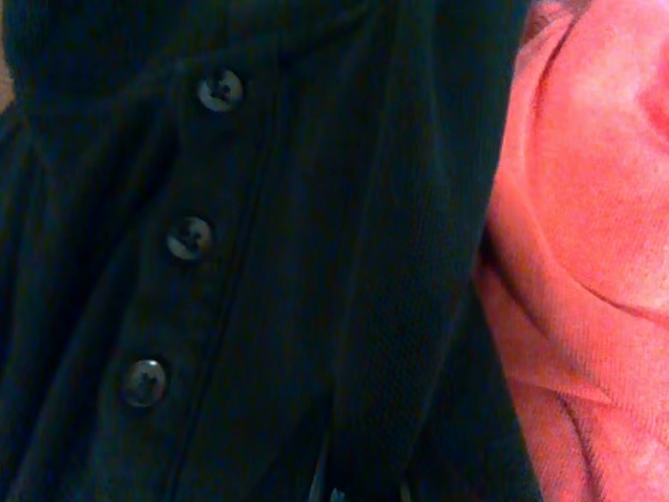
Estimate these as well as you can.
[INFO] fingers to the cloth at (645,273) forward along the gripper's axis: 0.009 meters.
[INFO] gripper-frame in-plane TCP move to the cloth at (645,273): Right 0.057 meters, up 0.029 meters.
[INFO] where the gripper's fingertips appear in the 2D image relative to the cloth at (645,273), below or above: Below.
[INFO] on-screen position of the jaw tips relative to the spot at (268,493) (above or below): Above.
